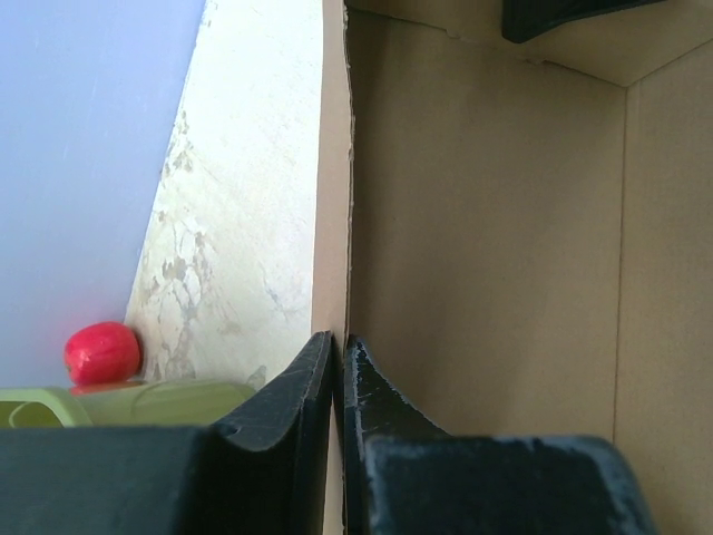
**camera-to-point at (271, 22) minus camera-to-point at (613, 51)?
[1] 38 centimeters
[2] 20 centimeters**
[2]

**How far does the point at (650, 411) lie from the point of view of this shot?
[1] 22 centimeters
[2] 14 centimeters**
[1]

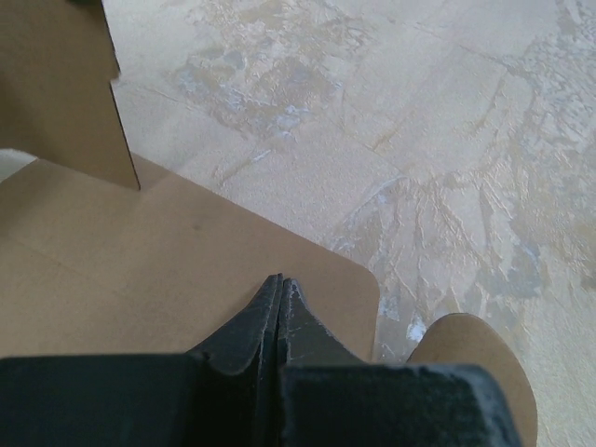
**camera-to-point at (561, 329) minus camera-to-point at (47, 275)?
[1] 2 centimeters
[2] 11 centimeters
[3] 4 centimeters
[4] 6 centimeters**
[3]

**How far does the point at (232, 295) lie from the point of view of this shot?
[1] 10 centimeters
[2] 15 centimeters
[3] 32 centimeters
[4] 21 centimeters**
[2]

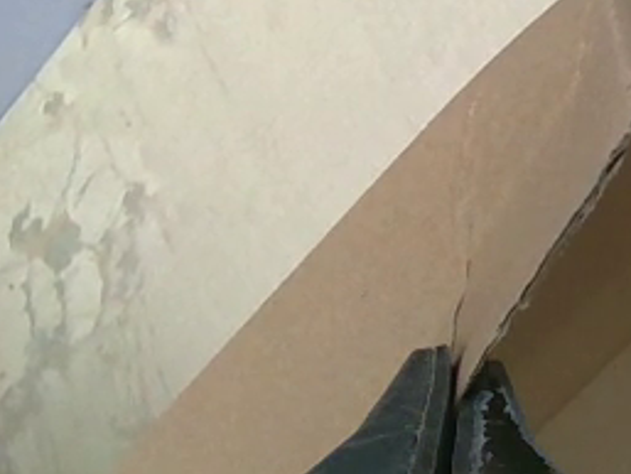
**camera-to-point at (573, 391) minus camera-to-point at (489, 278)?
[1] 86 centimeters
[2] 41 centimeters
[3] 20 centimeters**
[3]

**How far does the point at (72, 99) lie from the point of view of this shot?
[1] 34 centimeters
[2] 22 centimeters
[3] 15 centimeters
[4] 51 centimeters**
[4]

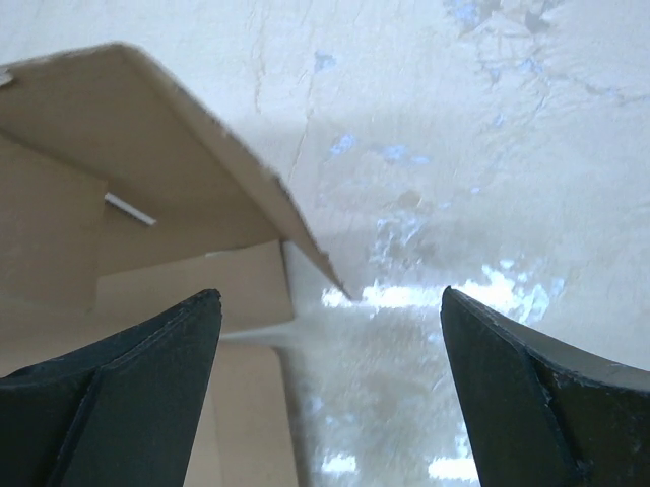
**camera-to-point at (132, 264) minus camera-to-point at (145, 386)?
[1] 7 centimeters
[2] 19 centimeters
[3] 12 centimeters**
[2]

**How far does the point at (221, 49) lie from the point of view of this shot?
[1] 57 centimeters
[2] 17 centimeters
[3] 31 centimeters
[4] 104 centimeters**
[3]

